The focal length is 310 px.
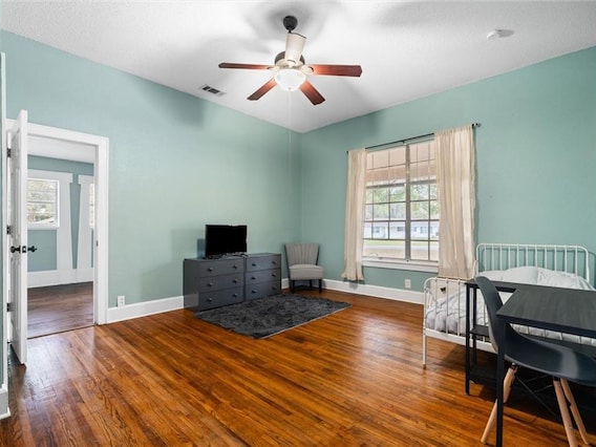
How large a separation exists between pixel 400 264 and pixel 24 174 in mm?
4659

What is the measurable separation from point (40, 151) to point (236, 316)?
17.0 ft

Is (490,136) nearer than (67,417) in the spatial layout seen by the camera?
No

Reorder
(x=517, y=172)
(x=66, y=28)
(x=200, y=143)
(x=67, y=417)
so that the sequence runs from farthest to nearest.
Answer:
(x=200, y=143) → (x=517, y=172) → (x=66, y=28) → (x=67, y=417)

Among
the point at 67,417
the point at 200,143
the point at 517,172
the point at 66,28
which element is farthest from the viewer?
the point at 200,143

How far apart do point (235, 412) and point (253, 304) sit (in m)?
2.54

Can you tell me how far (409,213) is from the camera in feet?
16.1

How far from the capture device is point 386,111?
505 centimetres

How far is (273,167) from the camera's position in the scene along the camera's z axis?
19.0 feet

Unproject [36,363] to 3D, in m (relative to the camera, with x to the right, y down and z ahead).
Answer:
(-2.21, 1.18, 2.51)

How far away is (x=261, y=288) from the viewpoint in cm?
487

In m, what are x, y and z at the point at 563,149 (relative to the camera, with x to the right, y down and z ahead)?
(2.98, -0.83, 3.61)

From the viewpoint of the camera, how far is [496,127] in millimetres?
4045

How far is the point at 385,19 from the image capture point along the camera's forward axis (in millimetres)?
2855

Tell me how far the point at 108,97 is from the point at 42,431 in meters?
3.42

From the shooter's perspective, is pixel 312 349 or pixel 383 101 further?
pixel 383 101

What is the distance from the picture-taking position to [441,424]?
1.84 m

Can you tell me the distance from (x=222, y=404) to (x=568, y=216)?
402 centimetres

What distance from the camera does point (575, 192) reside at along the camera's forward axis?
11.6 ft

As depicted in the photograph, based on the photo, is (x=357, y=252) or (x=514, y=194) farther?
(x=357, y=252)

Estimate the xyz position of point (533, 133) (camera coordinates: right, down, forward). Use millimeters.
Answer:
(2790, -1065, 3796)

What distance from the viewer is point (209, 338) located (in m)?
3.14

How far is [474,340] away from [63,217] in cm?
746
